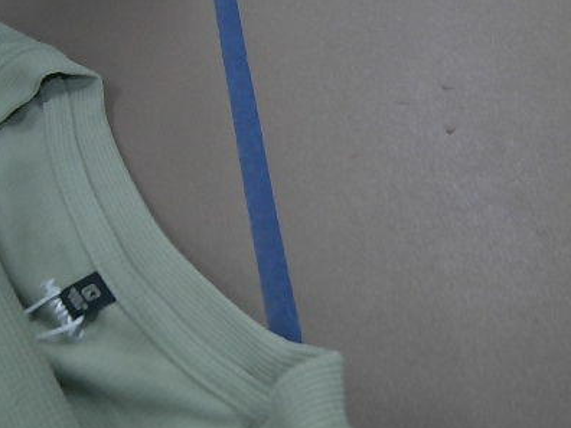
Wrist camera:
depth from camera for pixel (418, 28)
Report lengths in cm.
Roughly 28.1 cm

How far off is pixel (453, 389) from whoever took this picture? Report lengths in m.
Roughly 0.201 m

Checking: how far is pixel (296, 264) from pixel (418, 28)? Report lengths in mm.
Roughly 120 mm

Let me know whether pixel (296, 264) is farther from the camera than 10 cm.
Yes

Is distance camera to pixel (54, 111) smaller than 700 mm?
Yes

